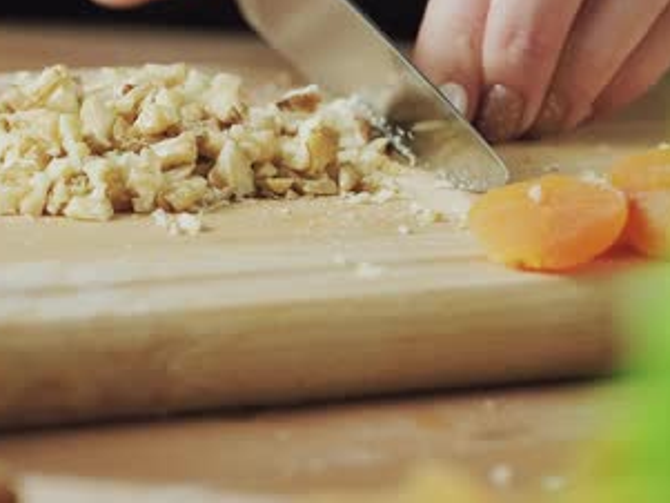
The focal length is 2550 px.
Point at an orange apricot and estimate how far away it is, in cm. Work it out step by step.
Location: (548, 223)
Edge pixels: (470, 228), (626, 217)
Size in pixels = sqrt((626 - 470)^2 + (228 - 217)^2) = 156 px
Physical size ≈ 3.6 cm
Depth = focal length * physical size / size in pixels = 2550 * 3.6 / 156 = 58.8 cm
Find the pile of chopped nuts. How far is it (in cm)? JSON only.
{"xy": [132, 145], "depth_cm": 65.9}
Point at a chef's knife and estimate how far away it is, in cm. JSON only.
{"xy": [346, 47], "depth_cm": 71.3}
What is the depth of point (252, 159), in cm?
65.6
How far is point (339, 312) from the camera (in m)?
0.566
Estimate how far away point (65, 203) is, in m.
0.626
